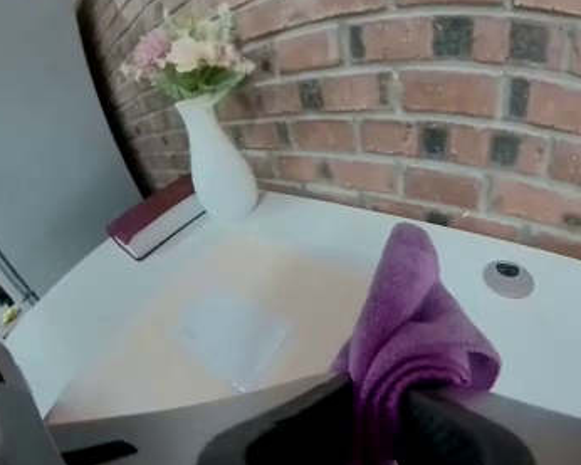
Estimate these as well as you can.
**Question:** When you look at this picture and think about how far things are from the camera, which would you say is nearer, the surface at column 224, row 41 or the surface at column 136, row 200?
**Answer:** Of the surface at column 224, row 41 and the surface at column 136, row 200, the lower depth value goes to the surface at column 224, row 41.

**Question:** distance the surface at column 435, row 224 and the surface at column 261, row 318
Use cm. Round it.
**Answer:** Between the surface at column 435, row 224 and the surface at column 261, row 318, the distance is 27 centimetres.

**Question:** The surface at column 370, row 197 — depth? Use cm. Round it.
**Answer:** As far as I can tell, the surface at column 370, row 197 is 38 centimetres from the camera.

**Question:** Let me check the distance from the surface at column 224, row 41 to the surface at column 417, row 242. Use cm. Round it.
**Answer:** In the real scene, the surface at column 224, row 41 and the surface at column 417, row 242 are separated by 39 centimetres, point to point.

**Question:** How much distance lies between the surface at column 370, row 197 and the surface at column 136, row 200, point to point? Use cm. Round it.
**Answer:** The segment joining the surface at column 370, row 197 and the surface at column 136, row 200 has a length of 90 centimetres.

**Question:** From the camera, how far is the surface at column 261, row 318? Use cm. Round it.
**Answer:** From the lens, the surface at column 261, row 318 is about 28 centimetres away.

